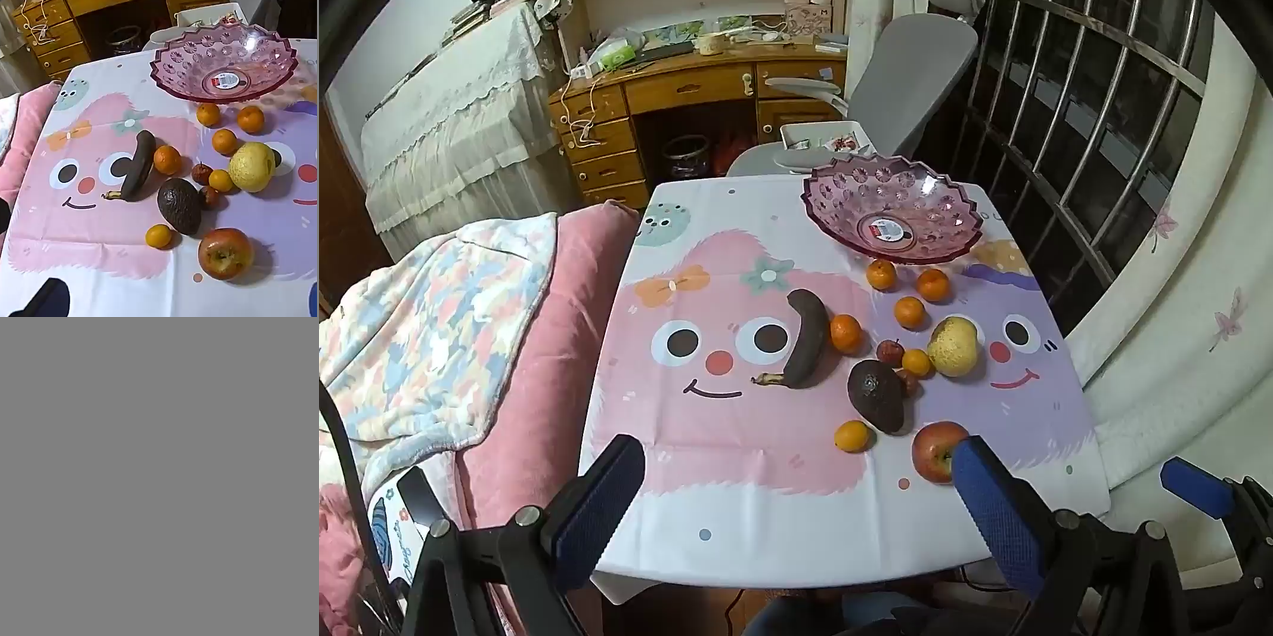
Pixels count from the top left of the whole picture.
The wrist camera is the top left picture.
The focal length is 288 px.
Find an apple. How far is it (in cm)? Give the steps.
Location: (225, 253)
Edge pixels: (199, 263), (250, 242)
Apparent span = sqrt((250 - 199)^2 + (263 - 242)^2) = 55 px
True span: about 6.5 cm
Distance from the camera = focal length * true span / apparent span = 288 * 6.5 / 55 = 34.0 cm
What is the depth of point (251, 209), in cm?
40.1
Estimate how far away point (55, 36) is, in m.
1.28
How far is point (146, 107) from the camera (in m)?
0.55
